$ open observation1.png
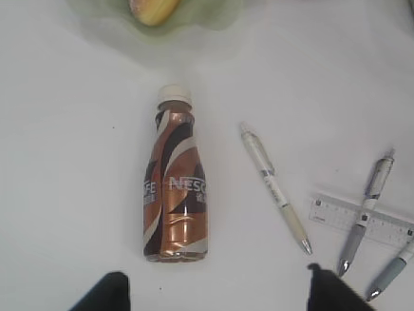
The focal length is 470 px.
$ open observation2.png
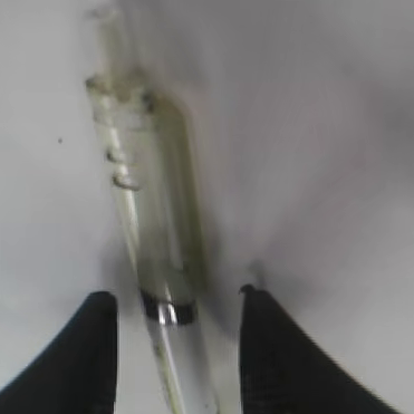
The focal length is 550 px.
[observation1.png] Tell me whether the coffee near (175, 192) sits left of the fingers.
Yes.

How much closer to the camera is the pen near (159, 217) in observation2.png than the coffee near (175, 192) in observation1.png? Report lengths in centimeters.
29.6

